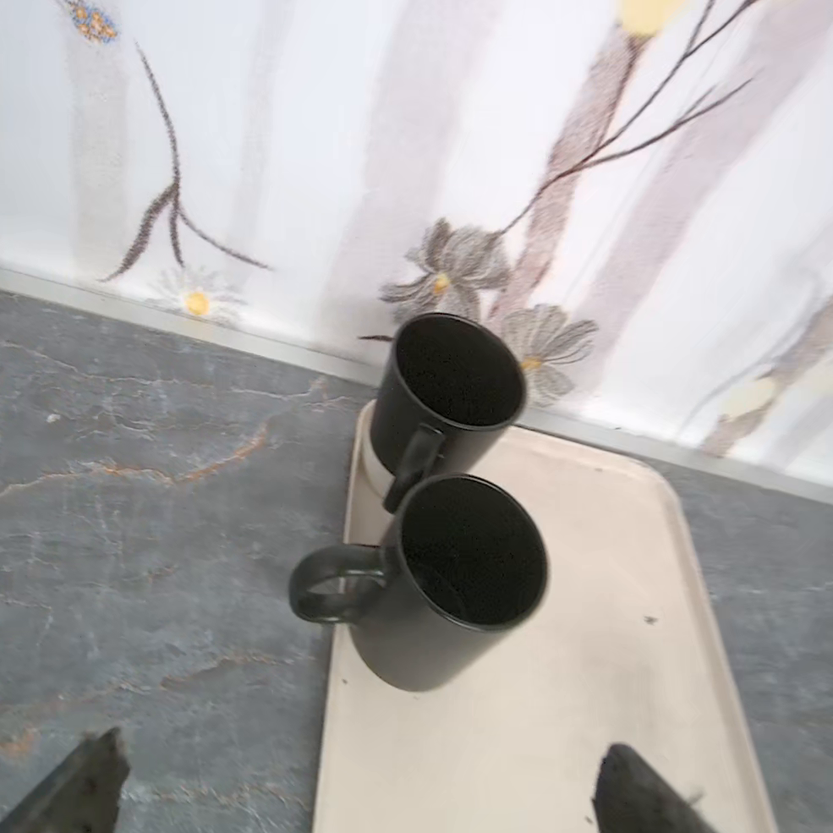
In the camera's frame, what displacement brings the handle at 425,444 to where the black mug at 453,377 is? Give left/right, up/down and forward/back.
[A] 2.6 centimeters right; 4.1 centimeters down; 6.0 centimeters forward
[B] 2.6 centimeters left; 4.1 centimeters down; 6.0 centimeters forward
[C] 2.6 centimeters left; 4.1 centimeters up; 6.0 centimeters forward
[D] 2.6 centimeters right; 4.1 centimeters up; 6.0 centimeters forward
D

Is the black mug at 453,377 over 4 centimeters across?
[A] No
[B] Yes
B

